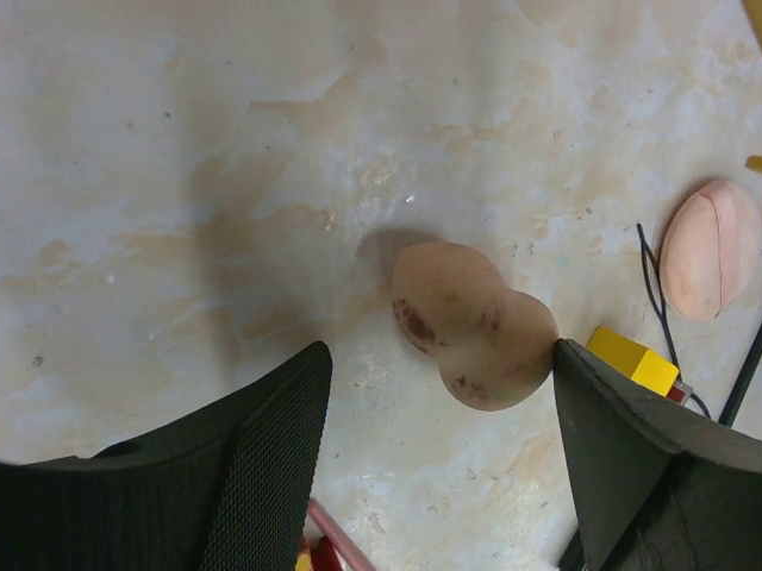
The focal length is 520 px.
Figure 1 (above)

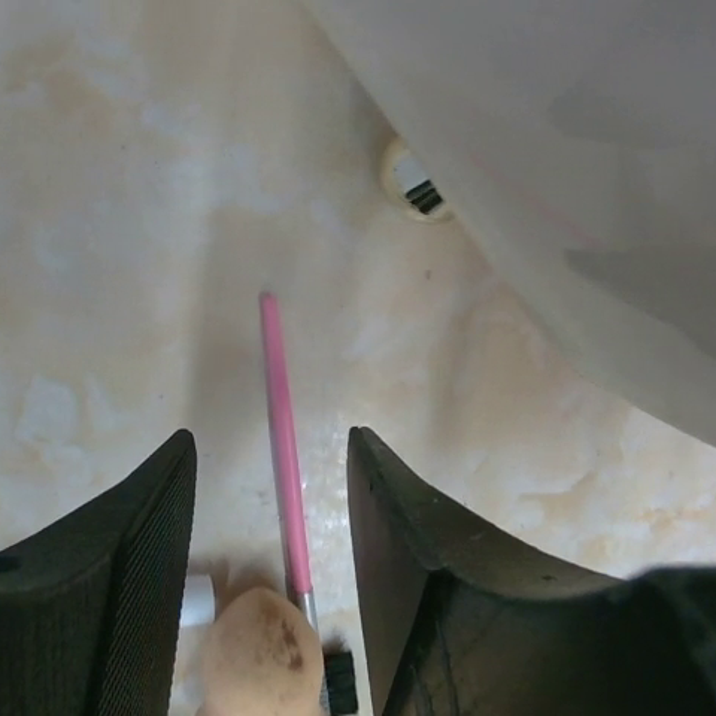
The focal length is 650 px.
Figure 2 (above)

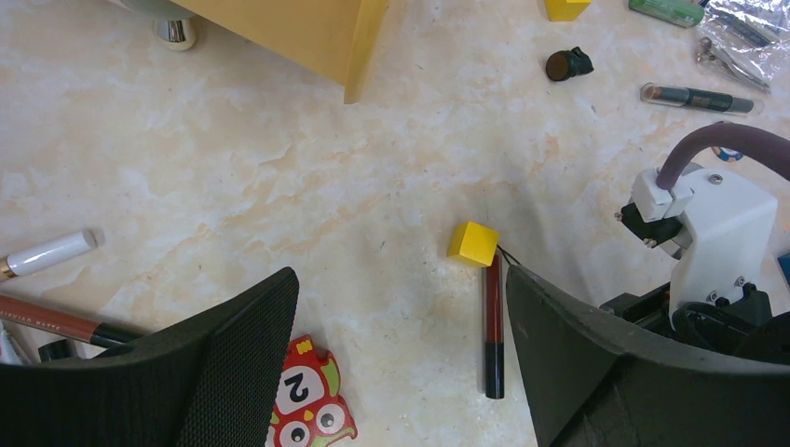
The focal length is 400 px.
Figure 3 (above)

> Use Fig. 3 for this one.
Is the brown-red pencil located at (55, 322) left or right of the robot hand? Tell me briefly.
The brown-red pencil located at (55, 322) lies to the gripper's left.
